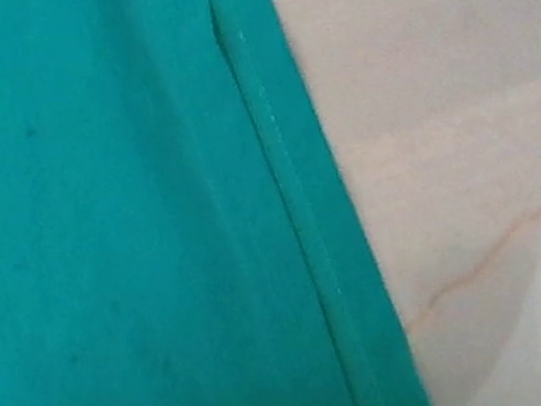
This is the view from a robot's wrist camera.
Give me the depth of the point at column 176, row 123.
193 mm
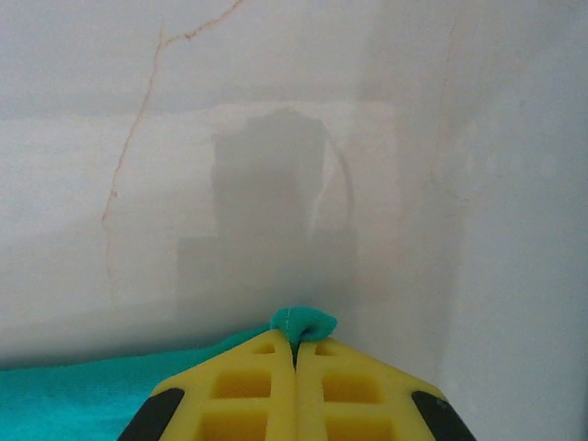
Give me the depth of the point at column 559, row 379.
114 mm
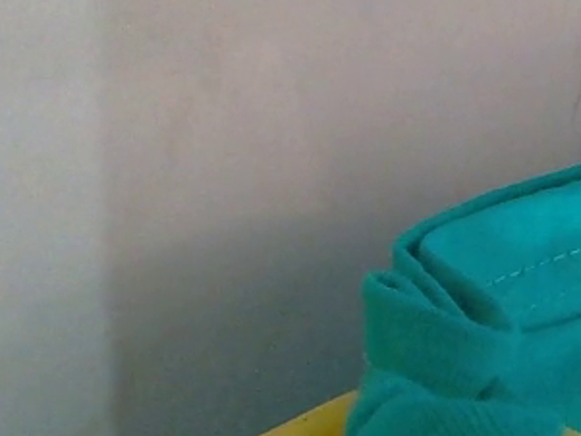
Give me the depth of the point at column 531, row 164.
204 mm
